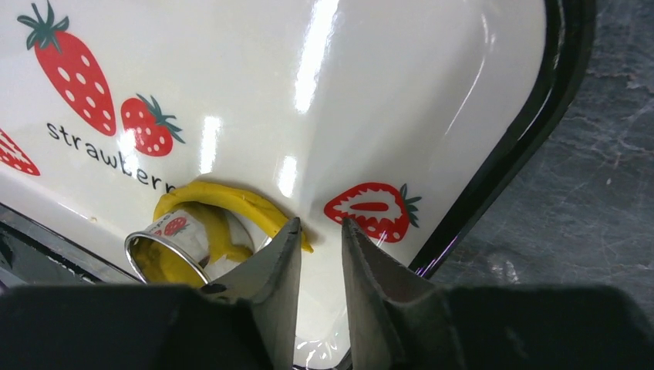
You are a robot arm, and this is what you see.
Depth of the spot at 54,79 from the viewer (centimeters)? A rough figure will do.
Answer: about 18 centimeters
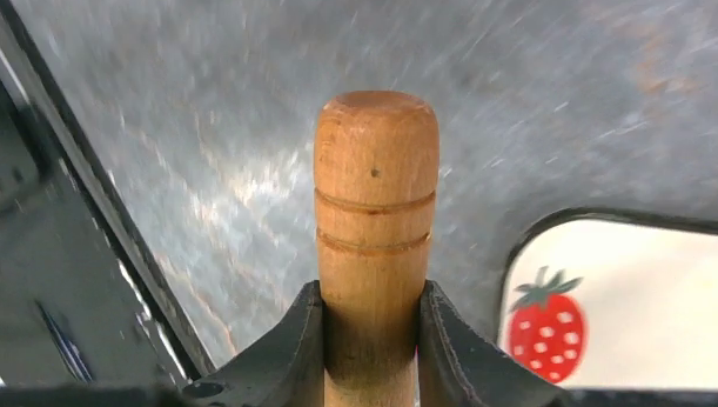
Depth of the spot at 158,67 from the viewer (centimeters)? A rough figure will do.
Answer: about 32 centimeters
